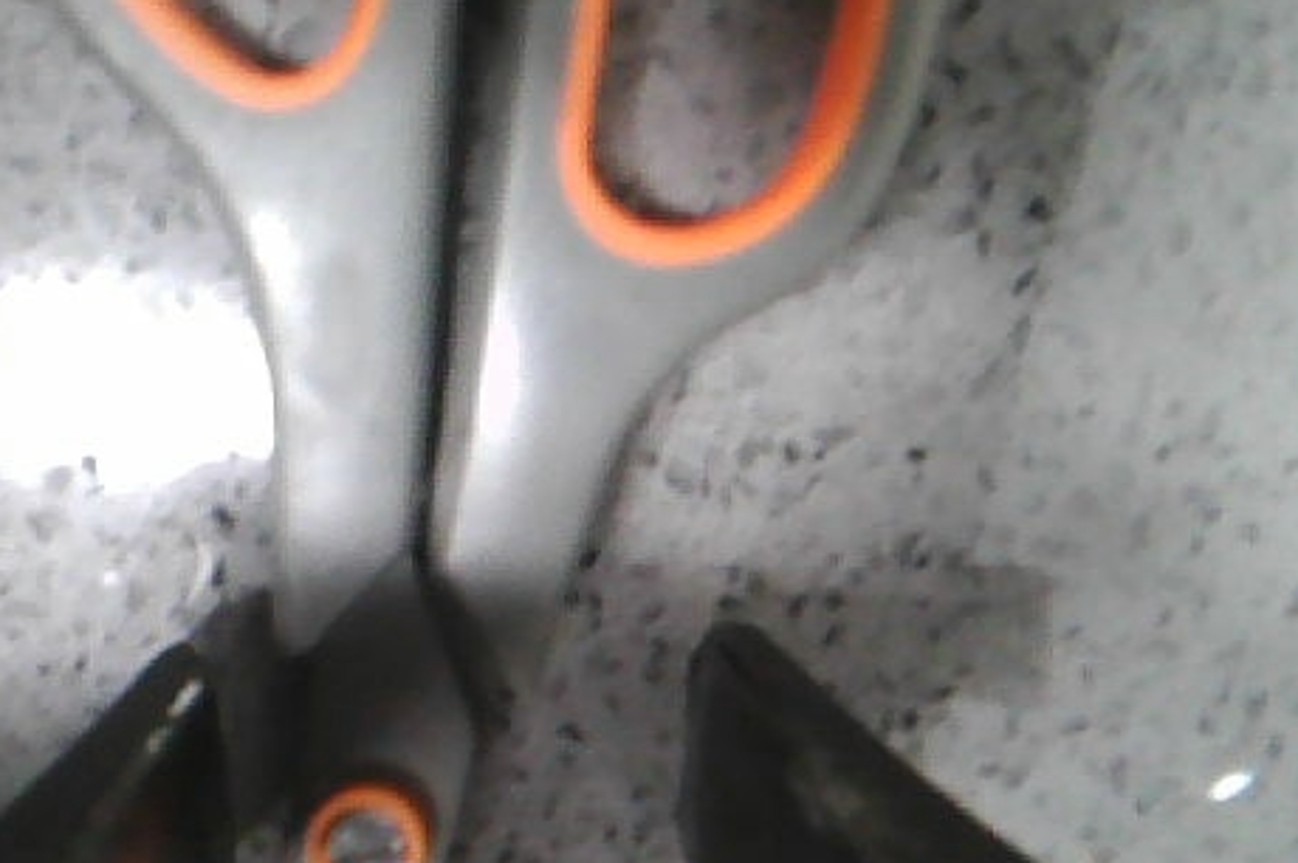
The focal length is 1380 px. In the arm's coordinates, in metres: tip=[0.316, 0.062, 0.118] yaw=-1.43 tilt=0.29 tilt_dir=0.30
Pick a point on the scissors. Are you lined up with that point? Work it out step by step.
Scissors: pixel (469, 370)
Spot straight below the gripper: (485, 731)
Offset right in the image ≈ 0.000 m
Offset up in the image ≈ 0.031 m
Image right, in the arm's axes = (cos(yaw), sin(yaw)) = (cos(-1.43), sin(-1.43)) = (0.140, -0.990)
Image up, in the arm's axes = (-sin(yaw), cos(yaw)) = (0.990, 0.140)
Move = offset right · image right + offset up · image up = 0.000 · (0.140, -0.990) + 0.031 · (0.990, 0.140) = (0.031, 0.004) m
Target = tip + move = (0.316, 0.062) + (0.031, 0.004) = (0.347, 0.066) m
Distance to move = √(0.031² + 0.004²) = 0.031 m
Lined up (within 0.02 m)? 0.031 ≥ 0.02, so no
